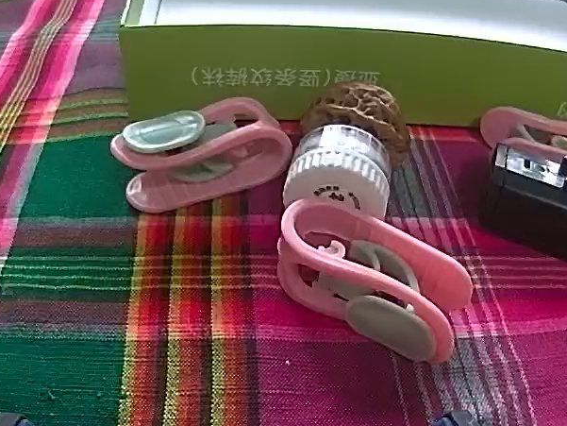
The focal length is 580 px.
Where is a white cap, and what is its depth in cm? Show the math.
Location: (338, 164)
Edge pixels: (291, 162), (389, 175)
Size in pixels = √((389 − 291)² + (175 − 162)²) = 99 px
Real size ≈ 2.5 cm
Depth = focal length × real size / size in pixels = 580 × 2.5 / 99 = 14.6 cm
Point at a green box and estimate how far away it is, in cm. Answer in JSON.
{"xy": [270, 6], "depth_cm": 25.1}
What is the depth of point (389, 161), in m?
0.148
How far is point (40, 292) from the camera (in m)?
0.146
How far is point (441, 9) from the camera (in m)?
0.258
